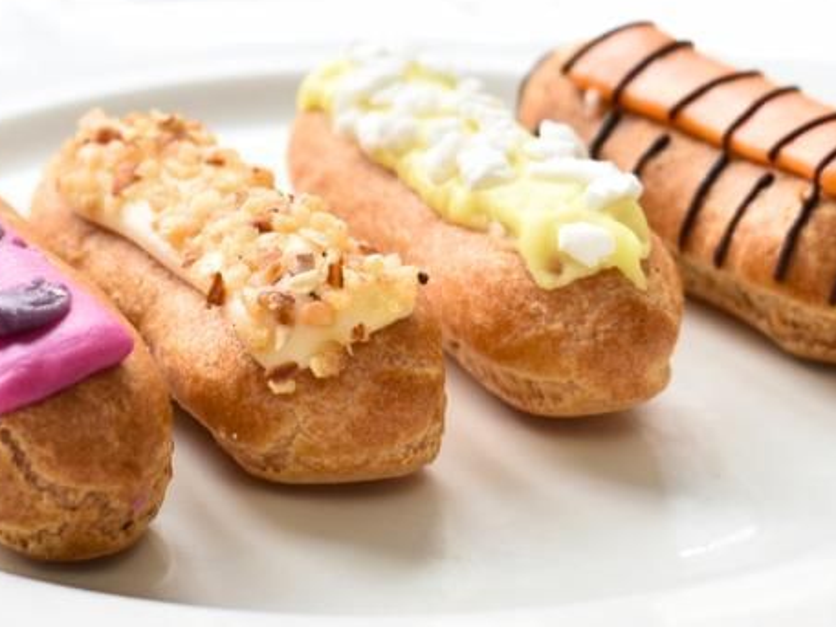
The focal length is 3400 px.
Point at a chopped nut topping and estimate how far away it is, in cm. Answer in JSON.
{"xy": [237, 241], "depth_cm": 47.0}
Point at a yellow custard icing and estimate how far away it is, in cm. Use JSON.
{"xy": [486, 165], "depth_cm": 49.0}
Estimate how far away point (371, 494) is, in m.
0.464
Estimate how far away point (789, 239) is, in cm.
49.0
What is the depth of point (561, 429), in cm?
48.3
